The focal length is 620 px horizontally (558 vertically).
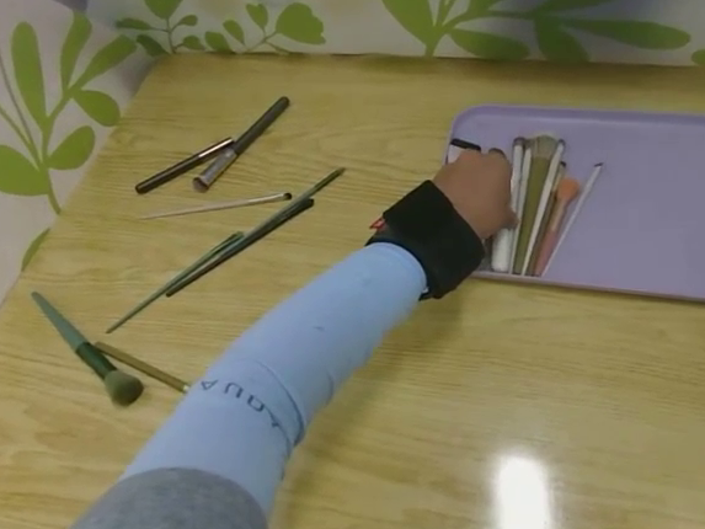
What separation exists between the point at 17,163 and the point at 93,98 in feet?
0.448

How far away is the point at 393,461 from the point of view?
0.433 m

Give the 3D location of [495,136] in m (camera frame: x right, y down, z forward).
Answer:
(0.137, -0.137, 0.595)

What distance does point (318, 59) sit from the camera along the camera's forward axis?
721 millimetres

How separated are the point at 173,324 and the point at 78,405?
10.0 centimetres

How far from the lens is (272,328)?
0.326m

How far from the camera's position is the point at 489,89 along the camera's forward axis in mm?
656

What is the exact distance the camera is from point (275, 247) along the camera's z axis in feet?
1.848

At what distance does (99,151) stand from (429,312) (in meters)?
0.418

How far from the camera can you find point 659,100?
61.1 centimetres

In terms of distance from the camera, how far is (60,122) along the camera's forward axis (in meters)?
0.600

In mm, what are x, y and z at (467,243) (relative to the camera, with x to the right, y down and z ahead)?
(74, -15, 401)

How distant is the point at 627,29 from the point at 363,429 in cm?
44.3

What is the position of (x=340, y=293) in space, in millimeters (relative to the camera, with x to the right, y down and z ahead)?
(-7, 18, 350)

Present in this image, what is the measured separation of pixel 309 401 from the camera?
322mm

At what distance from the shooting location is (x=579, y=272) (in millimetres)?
499
